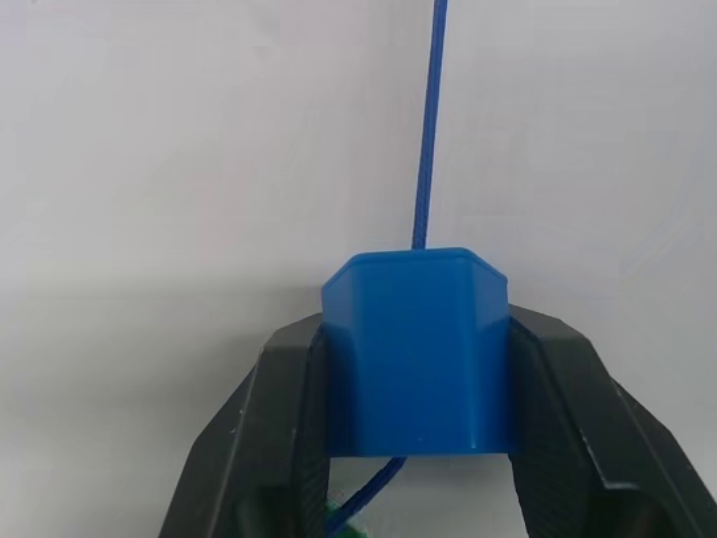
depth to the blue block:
7.7 cm.
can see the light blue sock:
0.
